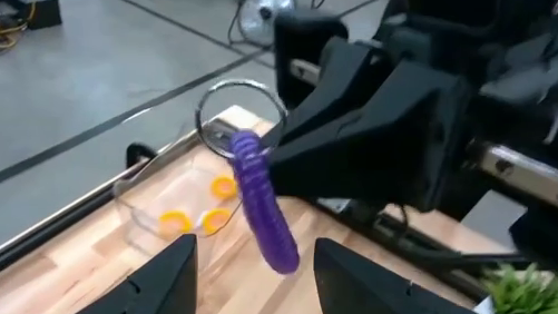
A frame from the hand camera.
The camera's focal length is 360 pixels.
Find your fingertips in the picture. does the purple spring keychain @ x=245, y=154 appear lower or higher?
Higher.
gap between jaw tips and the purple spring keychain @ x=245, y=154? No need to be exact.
About 3 cm.
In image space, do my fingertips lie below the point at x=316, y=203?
Yes.
